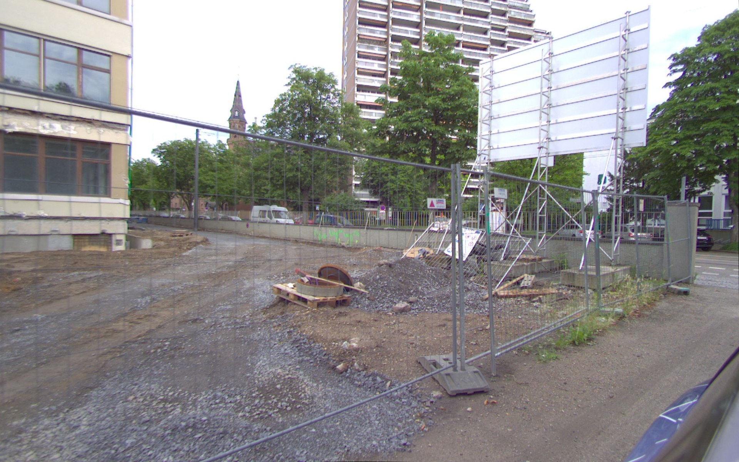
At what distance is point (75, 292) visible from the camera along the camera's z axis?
284 inches

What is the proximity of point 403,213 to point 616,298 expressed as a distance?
51.0 meters

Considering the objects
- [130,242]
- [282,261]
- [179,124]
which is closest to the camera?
[179,124]

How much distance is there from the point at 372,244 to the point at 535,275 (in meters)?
9.23

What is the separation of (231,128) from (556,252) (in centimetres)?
1185

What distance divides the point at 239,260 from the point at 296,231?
10.9 metres

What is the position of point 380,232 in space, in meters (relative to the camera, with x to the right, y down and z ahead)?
(0.73, 0.26, 17.89)

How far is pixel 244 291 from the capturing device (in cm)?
762

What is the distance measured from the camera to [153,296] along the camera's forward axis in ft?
23.0

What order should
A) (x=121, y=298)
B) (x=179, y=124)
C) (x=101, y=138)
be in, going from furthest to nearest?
(x=101, y=138) > (x=121, y=298) > (x=179, y=124)

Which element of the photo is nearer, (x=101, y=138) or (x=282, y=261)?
(x=282, y=261)

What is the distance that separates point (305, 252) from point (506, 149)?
29.0ft

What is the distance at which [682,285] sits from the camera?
8.73 metres

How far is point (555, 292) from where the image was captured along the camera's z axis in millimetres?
7217

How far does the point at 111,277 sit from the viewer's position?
9023 mm

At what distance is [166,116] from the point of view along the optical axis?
1.86 meters

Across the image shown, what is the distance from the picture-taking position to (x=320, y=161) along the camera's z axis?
3136cm

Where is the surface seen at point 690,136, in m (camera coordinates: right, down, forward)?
(19.83, -5.25, 23.23)

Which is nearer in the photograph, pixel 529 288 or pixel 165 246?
pixel 529 288

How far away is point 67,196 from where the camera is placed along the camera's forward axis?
17.6 meters

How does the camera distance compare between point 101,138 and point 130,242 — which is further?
point 130,242

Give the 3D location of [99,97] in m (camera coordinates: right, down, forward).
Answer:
(-1.16, -0.54, 1.67)

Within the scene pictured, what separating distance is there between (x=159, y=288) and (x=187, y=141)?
4933 cm
